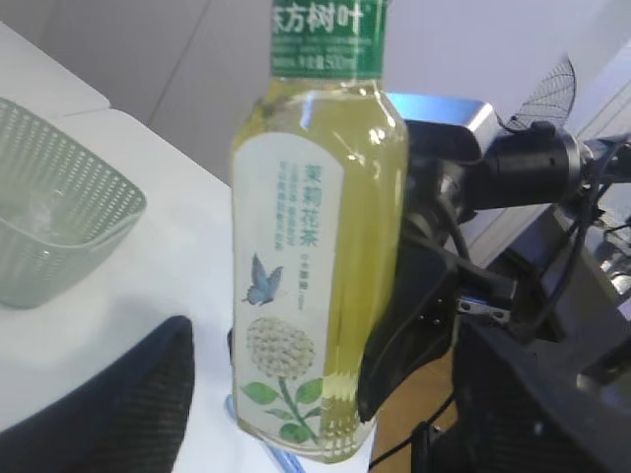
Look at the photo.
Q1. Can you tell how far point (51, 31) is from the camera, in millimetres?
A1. 1283 mm

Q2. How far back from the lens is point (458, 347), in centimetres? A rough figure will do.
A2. 12 cm

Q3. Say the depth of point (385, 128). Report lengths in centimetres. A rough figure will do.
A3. 15 cm

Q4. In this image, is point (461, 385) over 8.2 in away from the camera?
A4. no

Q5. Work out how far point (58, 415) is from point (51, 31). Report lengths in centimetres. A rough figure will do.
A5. 147 cm

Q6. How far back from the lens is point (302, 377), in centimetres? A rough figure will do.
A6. 17 cm

